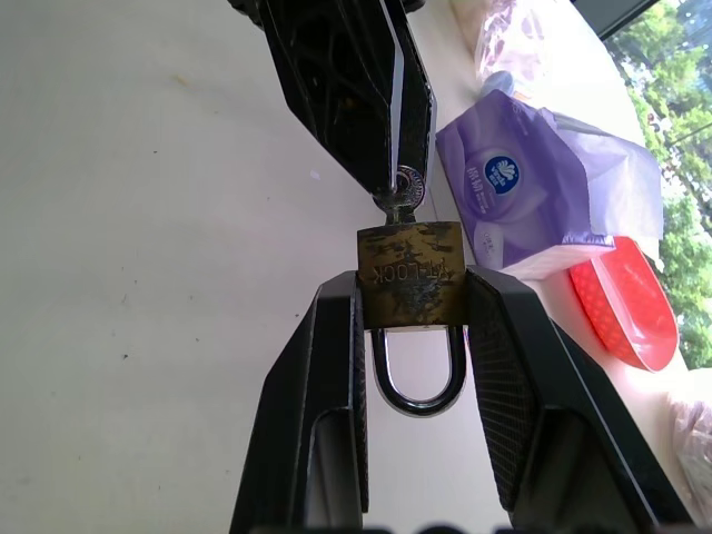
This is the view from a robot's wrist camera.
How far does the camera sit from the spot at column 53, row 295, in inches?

It's about 5.8 inches away.

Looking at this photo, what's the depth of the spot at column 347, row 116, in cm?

It's about 10.1 centimeters away.

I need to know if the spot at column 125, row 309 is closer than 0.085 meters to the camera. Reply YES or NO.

NO

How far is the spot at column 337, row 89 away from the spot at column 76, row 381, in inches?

Looks like 4.9 inches.

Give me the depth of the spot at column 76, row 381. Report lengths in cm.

14.2 centimeters from the camera.

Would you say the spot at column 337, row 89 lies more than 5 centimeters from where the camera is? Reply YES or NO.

YES

